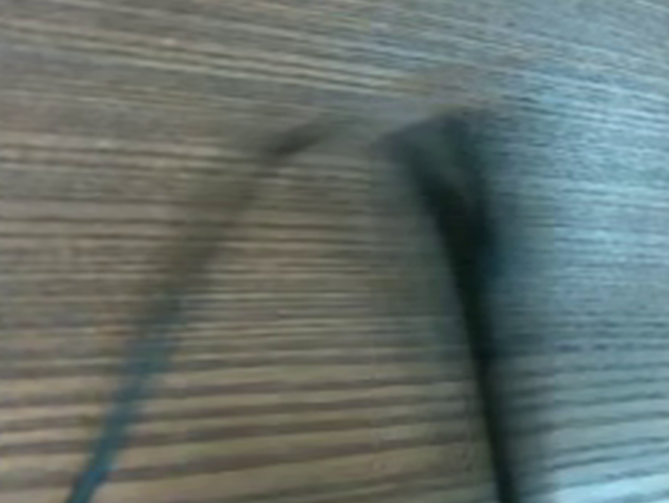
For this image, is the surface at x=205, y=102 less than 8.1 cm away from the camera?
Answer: nope
